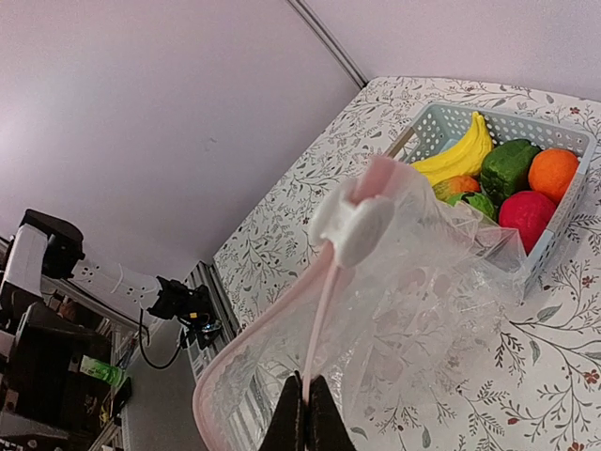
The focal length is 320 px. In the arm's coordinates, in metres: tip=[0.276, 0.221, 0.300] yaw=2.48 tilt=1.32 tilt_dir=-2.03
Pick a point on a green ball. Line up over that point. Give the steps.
Green ball: pixel (483, 202)
Where the gripper would land: (479, 429)
Offset right in the picture ≈ 0.096 m
Offset up in the picture ≈ 0.222 m
Picture right, in the arm's axes = (cos(yaw), sin(yaw)) = (cos(2.48), sin(2.48)) = (-0.789, 0.614)
Picture up, in the arm's axes = (-sin(yaw), cos(yaw)) = (-0.614, -0.789)
Move = offset right * picture right + offset up * picture up = 0.096 * (-0.789, 0.614) + 0.222 * (-0.614, -0.789) = (-0.212, -0.116) m
Target = tip + move = (0.276, 0.221) + (-0.212, -0.116) = (0.064, 0.105) m
Length of the move = sqrt((-0.212)^2 + (-0.116)^2) = 0.242 m
Lined up to begin with (within 0.02 m)? 0.242 >= 0.02, so no
